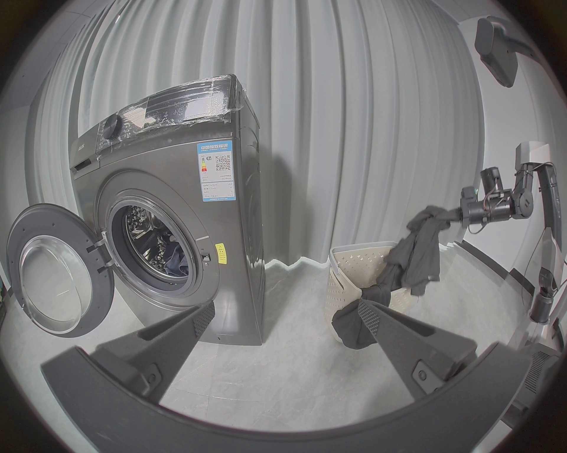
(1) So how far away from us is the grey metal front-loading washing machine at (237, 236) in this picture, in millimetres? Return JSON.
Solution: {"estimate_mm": 310}
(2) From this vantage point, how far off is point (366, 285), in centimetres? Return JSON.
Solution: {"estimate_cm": 71.3}
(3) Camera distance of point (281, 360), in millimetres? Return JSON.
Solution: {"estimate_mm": 472}
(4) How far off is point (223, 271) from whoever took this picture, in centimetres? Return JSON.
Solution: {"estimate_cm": 34.6}
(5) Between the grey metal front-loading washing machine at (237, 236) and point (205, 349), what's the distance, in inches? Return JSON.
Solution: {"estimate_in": 22.4}
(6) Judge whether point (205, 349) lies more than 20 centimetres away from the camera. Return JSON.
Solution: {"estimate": true}
